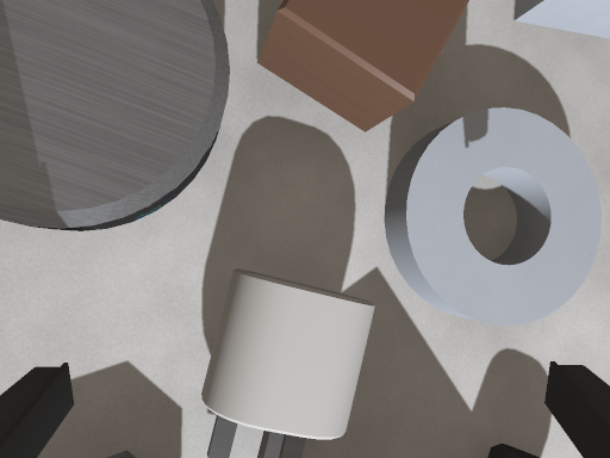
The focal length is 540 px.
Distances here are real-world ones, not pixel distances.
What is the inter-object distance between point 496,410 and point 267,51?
0.147 meters

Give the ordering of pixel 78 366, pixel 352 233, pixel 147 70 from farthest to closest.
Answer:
pixel 352 233, pixel 78 366, pixel 147 70

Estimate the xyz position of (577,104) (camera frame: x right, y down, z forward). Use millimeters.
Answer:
(103, -47, 205)

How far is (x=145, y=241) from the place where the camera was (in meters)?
0.169

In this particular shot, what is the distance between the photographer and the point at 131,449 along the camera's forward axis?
167 millimetres

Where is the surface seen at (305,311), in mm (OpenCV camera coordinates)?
(0, 22, 141)

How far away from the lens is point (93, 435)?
6.47 inches

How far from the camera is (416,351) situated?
0.616ft

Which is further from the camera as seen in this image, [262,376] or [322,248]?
[322,248]

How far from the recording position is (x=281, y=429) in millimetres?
139

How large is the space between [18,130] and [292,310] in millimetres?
80

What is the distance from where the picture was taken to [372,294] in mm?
185

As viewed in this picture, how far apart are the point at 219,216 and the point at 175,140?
4.1 centimetres

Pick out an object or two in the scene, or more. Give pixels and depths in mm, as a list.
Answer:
- can (106,106): 134 mm
- charger (284,363): 140 mm
- block (359,51): 141 mm

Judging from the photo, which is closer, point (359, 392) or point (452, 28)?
point (452, 28)

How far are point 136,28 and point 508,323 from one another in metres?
0.141

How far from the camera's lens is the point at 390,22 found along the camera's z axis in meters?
0.143

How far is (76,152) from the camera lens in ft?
0.435
